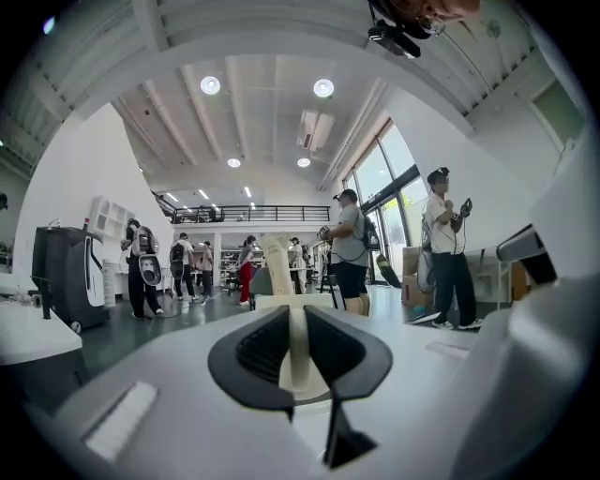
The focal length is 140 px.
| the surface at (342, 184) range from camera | 630.6 centimeters |
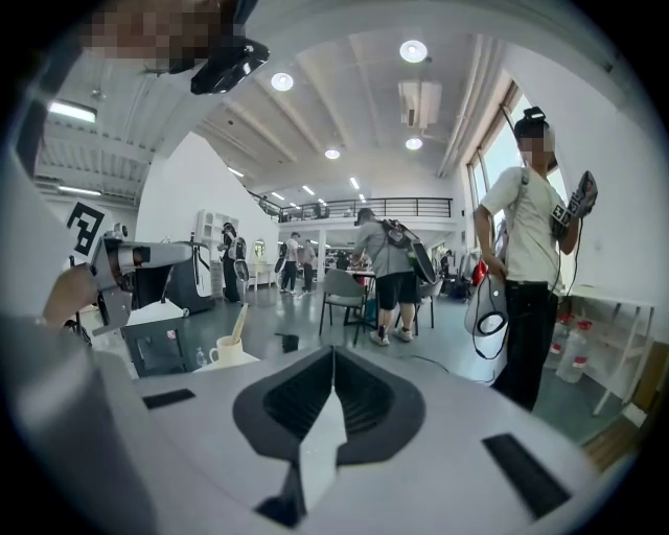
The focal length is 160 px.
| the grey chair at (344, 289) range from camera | 163.9 centimeters |
